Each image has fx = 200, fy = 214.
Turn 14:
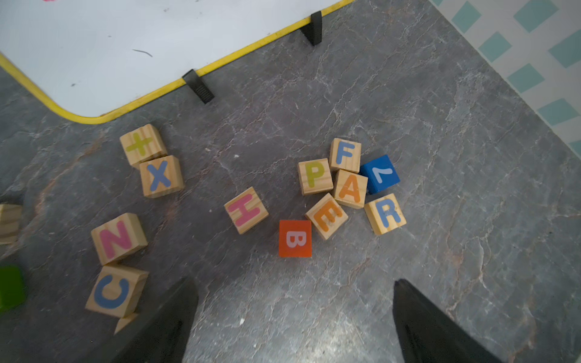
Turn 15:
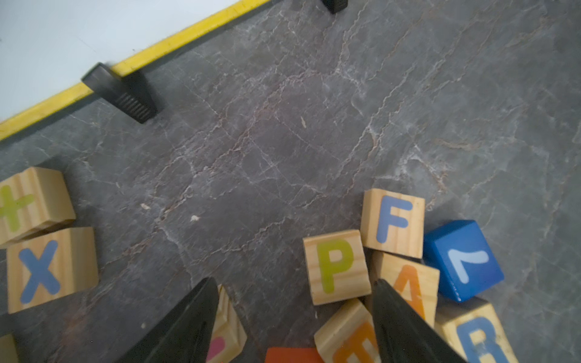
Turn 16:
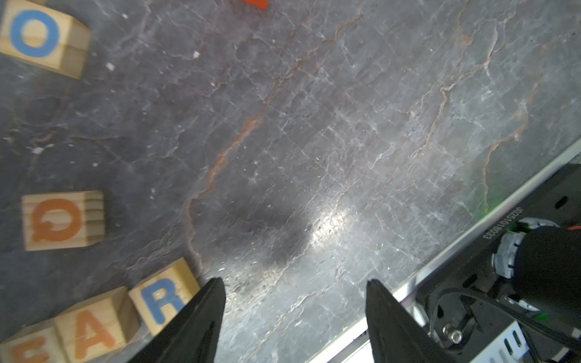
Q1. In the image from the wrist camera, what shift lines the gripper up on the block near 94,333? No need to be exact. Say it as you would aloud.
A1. one hundred sixteen millimetres left and forty-three millimetres down

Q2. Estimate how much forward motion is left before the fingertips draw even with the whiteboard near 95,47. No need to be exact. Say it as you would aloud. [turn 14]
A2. one hundred twelve millimetres

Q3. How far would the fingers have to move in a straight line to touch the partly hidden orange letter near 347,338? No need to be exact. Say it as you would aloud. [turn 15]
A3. thirty-five millimetres

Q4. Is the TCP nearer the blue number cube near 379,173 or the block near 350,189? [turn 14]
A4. the block

